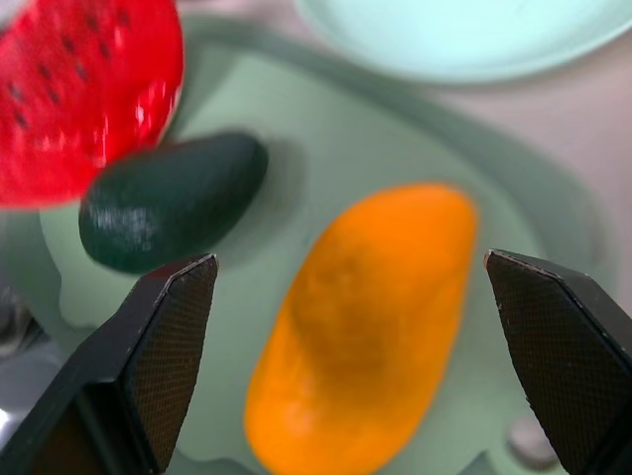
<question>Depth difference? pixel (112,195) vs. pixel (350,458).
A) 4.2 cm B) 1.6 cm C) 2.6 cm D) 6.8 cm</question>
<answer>A)</answer>
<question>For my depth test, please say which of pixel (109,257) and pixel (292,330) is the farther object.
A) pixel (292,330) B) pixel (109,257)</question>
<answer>B)</answer>
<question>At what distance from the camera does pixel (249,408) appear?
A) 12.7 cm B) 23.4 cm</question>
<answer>A)</answer>
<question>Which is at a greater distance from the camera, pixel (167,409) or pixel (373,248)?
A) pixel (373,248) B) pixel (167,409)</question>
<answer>A)</answer>
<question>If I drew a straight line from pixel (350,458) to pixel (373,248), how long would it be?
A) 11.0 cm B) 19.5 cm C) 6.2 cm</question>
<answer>C)</answer>
